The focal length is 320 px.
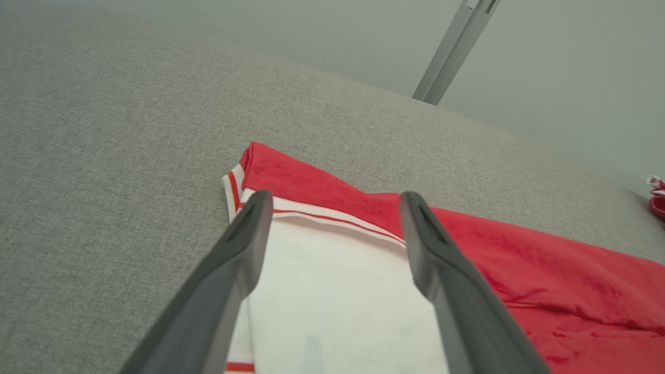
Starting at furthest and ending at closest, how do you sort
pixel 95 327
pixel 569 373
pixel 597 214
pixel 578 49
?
1. pixel 578 49
2. pixel 597 214
3. pixel 569 373
4. pixel 95 327

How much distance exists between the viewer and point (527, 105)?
78.5 cm

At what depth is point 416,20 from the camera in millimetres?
660

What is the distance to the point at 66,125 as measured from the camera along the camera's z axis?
0.212 meters

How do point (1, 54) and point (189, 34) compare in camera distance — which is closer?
point (1, 54)

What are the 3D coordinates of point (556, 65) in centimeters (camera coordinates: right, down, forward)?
(51.0, -27.7, 71.8)

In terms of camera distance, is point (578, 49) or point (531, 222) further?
point (578, 49)

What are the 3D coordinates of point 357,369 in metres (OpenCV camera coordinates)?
(0.012, 0.089, 0.155)

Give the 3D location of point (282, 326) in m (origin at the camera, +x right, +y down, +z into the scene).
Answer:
(-0.025, 0.070, 0.157)

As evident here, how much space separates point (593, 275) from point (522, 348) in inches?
10.18

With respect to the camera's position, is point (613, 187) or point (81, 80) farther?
point (613, 187)

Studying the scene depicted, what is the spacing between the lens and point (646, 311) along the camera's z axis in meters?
0.250

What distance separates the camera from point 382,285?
7.31 inches

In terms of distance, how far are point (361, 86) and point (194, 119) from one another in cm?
24.5

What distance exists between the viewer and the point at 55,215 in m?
0.168

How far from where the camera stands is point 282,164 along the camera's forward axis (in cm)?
21.5

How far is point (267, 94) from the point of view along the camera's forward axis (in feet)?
1.045

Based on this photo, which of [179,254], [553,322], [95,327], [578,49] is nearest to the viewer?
[95,327]

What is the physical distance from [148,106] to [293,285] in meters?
0.193

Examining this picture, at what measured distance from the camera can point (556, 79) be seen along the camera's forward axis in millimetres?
740

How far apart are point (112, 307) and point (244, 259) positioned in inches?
4.62

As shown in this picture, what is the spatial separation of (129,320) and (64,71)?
0.234m

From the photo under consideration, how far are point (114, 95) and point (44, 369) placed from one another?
0.672 feet
